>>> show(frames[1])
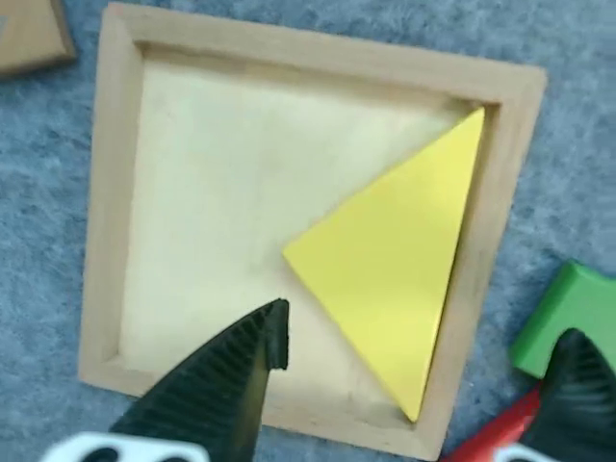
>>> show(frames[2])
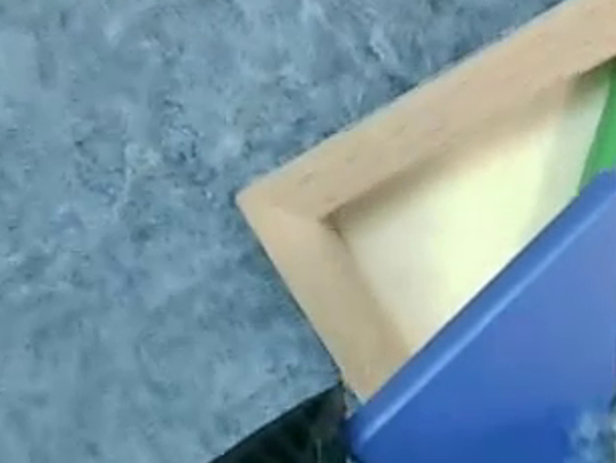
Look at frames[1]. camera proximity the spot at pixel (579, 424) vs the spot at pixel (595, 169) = the spot at pixel (579, 424)
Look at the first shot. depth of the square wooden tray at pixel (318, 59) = 12.2 cm
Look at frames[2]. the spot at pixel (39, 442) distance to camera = 17.1 cm
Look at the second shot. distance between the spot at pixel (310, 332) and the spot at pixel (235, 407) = 2.0 cm
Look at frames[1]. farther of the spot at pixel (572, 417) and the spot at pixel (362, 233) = the spot at pixel (362, 233)
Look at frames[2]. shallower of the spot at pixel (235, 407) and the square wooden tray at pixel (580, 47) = the square wooden tray at pixel (580, 47)
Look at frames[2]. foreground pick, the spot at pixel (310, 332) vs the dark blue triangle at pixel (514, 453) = the dark blue triangle at pixel (514, 453)
